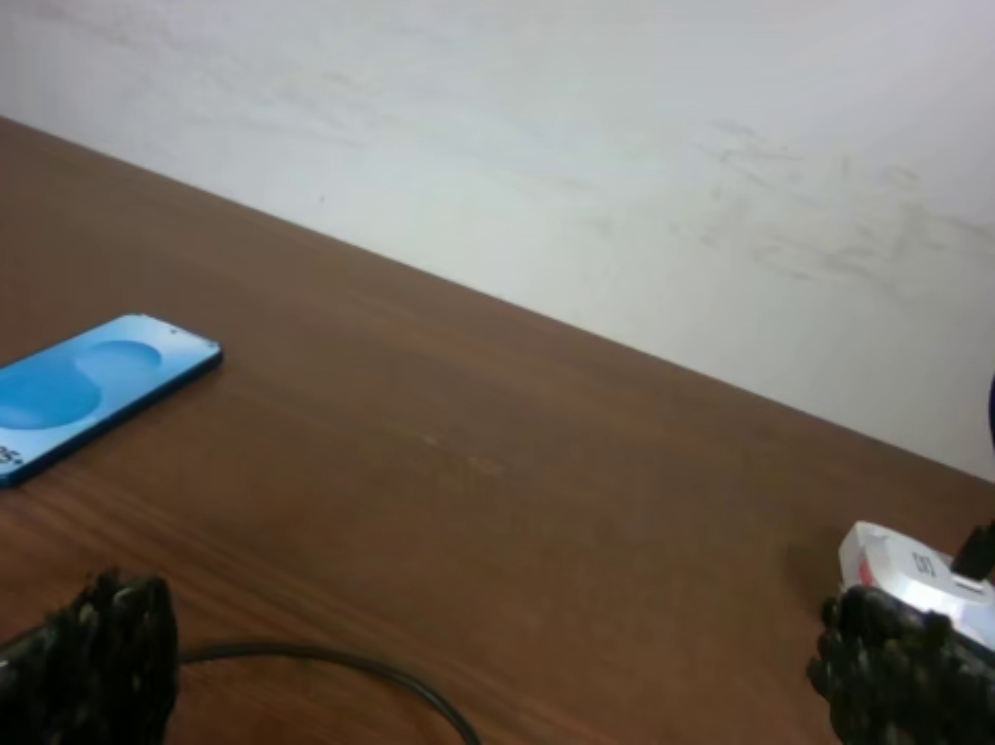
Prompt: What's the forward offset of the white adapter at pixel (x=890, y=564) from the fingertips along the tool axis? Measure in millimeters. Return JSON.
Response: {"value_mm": 195}

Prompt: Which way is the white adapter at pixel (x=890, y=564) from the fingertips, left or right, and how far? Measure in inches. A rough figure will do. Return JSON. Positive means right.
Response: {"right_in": 7}

